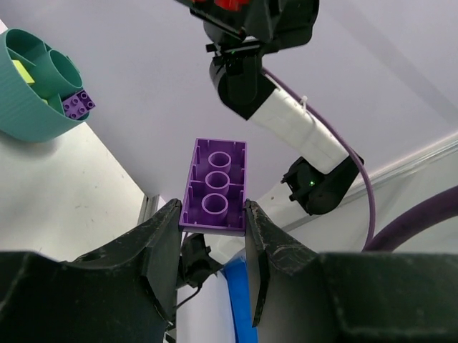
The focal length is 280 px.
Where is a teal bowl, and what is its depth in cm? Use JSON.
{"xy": [28, 114], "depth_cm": 37.3}
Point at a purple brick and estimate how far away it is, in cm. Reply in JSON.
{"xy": [215, 186], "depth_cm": 16.0}
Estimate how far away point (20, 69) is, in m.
0.357
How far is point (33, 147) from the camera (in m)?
0.448
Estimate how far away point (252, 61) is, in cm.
30.5
